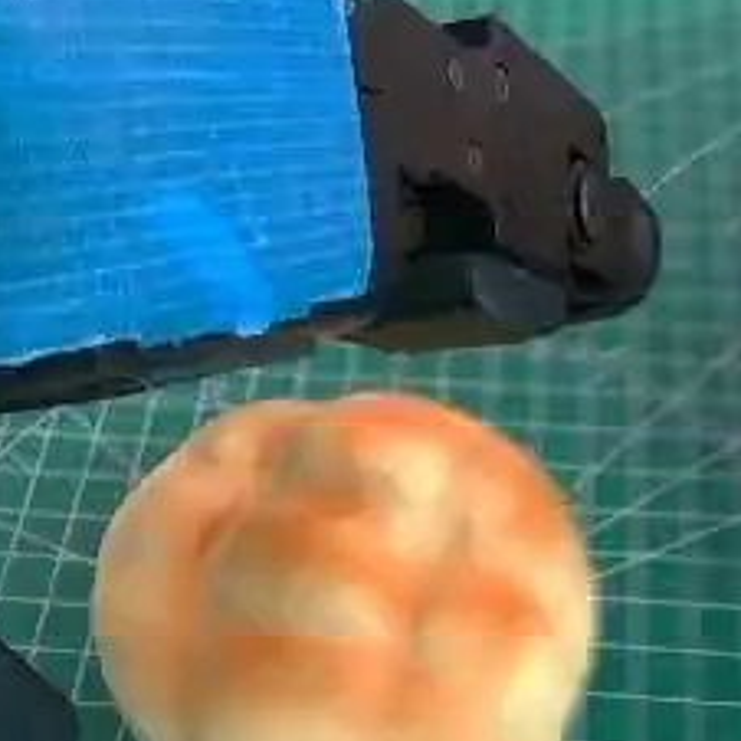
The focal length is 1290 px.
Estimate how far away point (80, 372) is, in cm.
7.1
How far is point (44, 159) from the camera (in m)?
0.067
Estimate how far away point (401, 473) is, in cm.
18.8
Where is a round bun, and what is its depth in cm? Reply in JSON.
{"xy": [345, 588], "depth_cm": 18.0}
